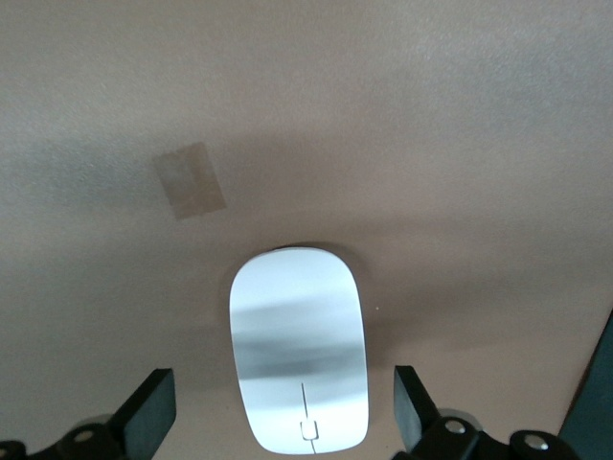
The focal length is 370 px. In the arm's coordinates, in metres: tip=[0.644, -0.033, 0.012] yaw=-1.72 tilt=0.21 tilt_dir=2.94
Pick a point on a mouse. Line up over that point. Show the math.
Mouse: at (297, 328)
Spot straight below the gripper: (286, 367)
Gap right in the image ≈ 0.005 m
Gap up in the image ≈ 0.020 m
Image right, in the arm's axes = (cos(yaw), sin(yaw)) = (cos(-1.72), sin(-1.72)) = (-0.149, -0.989)
Image up, in the arm's axes = (-sin(yaw), cos(yaw)) = (0.989, -0.149)
Move = gap right × image right + gap up × image up = 0.005 × (-0.149, -0.989) + 0.020 × (0.989, -0.149) = (0.019, -0.008) m
Goal = tip + move = (0.644, -0.033) + (0.019, -0.008) = (0.663, -0.041) m
Distance to move = √(0.019² + (-0.008)²) = 0.021 m
Already lined up (within 0.02 m)? 0.021 ≥ 0.02, so no
